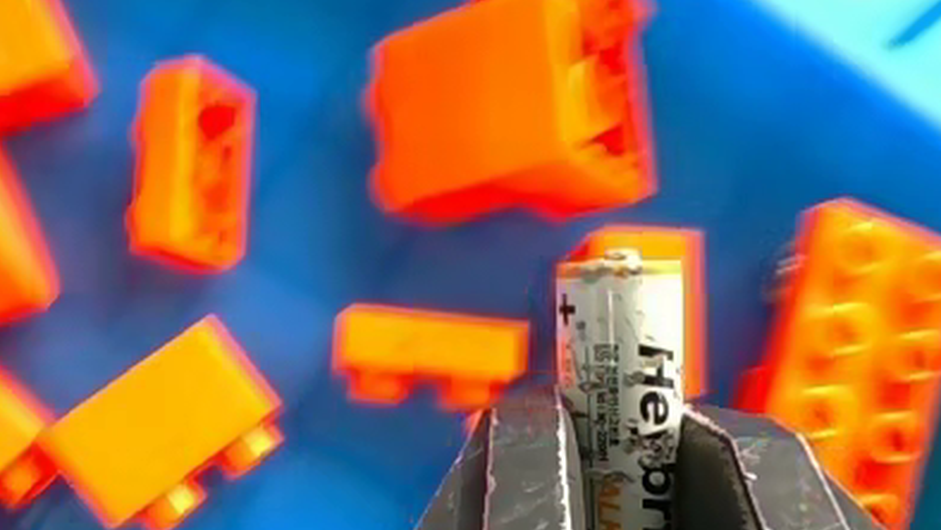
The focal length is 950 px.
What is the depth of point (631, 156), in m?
0.17
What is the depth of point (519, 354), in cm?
17.3
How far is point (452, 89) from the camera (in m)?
0.16
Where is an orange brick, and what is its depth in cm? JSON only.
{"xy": [192, 409], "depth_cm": 15.0}
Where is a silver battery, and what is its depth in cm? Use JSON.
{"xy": [617, 302], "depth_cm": 9.8}
